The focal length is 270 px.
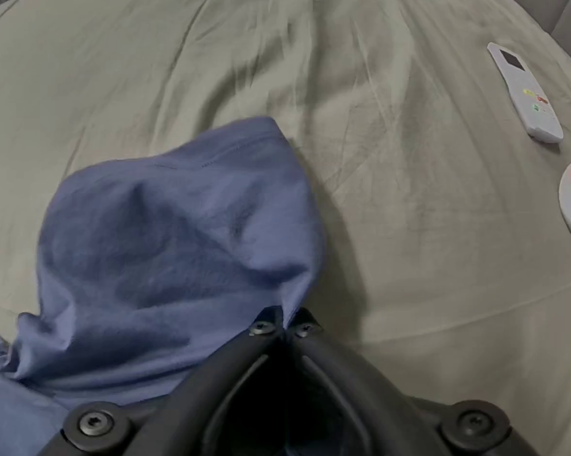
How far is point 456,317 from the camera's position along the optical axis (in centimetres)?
12.5

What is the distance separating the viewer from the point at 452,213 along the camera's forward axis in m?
0.144

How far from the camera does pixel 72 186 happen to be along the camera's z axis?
12.8 centimetres

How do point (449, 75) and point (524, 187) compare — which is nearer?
point (524, 187)

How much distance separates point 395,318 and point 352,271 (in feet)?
0.106

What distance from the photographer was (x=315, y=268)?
0.112m

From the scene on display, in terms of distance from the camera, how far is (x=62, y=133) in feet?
0.499

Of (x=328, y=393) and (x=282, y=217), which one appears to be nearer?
(x=328, y=393)

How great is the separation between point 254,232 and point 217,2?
0.858 feet

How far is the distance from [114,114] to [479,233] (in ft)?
0.836

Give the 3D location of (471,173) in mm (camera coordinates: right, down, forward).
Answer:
(125, -33, 154)

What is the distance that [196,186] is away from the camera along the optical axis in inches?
5.11

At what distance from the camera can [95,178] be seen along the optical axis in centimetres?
13.0

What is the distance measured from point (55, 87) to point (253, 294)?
0.837 ft

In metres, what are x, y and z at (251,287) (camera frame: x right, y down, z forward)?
(-0.015, 0.026, 0.119)

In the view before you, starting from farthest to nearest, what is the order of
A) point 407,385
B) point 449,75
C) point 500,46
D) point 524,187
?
point 500,46, point 449,75, point 524,187, point 407,385

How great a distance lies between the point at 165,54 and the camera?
181 mm

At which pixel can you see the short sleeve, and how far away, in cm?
(184, 223), 12.6 cm
